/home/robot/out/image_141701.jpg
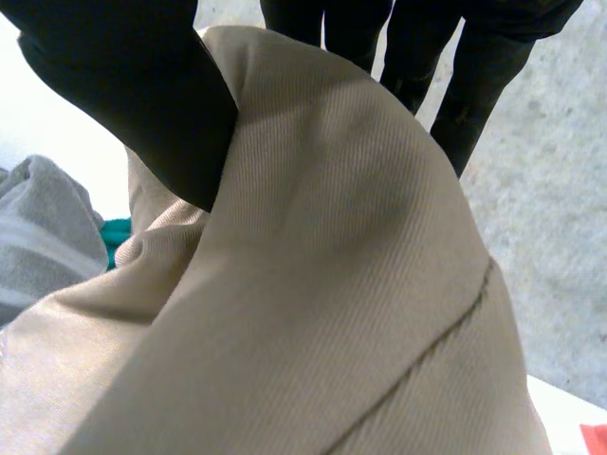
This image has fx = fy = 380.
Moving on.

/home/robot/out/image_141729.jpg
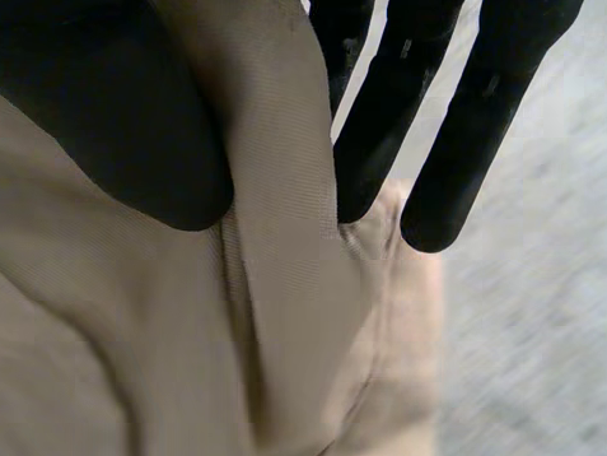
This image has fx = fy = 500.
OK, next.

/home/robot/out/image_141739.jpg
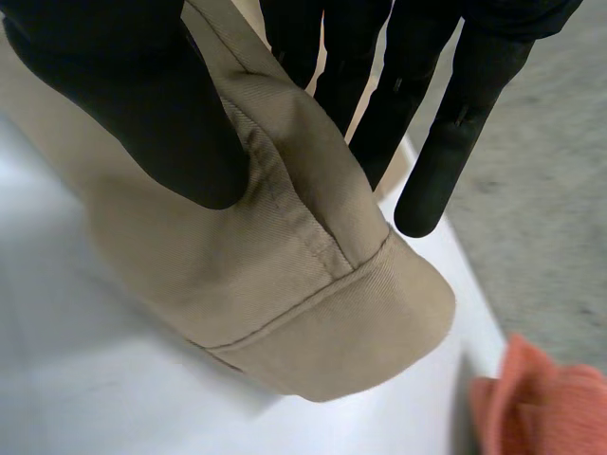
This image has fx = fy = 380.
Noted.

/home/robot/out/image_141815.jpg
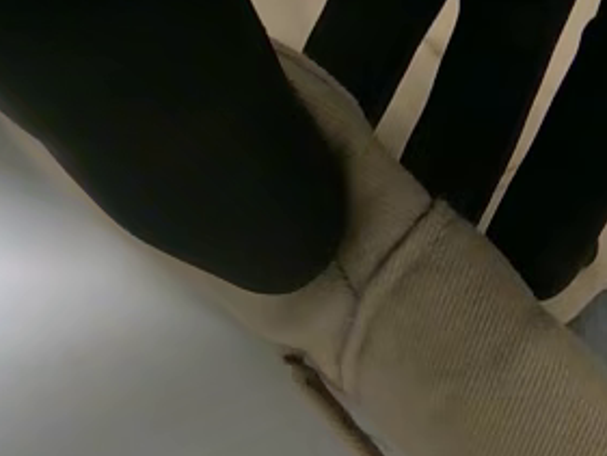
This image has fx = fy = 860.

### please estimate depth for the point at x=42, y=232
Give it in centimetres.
18.5cm.

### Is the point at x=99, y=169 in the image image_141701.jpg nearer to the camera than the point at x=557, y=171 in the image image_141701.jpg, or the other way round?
The point at x=557, y=171 in the image image_141701.jpg.

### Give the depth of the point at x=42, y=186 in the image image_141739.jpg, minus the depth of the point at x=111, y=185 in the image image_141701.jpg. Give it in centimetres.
-72.7cm.

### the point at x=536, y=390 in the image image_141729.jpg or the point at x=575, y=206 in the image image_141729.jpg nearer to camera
The point at x=536, y=390 in the image image_141729.jpg.

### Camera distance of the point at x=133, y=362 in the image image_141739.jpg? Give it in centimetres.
14.5cm.

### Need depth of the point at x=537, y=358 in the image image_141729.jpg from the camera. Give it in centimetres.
47.9cm.

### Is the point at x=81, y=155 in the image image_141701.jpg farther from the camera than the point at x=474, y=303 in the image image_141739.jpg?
Yes.

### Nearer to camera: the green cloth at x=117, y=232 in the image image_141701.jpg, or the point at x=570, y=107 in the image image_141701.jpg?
The point at x=570, y=107 in the image image_141701.jpg.

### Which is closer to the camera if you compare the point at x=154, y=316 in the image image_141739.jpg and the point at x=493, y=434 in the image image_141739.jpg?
The point at x=154, y=316 in the image image_141739.jpg.

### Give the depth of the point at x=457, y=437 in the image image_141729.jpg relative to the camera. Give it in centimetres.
44.2cm.

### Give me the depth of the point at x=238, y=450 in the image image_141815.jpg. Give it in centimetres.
17.3cm.

